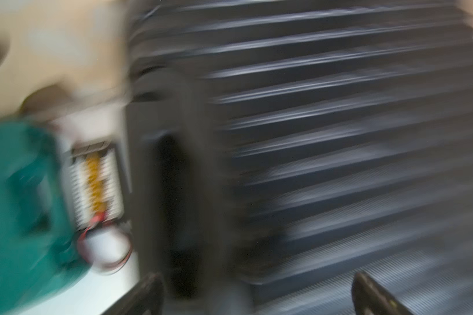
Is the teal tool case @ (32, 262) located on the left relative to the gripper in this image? Yep.
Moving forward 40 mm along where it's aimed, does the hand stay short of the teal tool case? Yep.
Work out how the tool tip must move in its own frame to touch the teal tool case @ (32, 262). 284 mm to the left; 117 mm down; 107 mm forward.
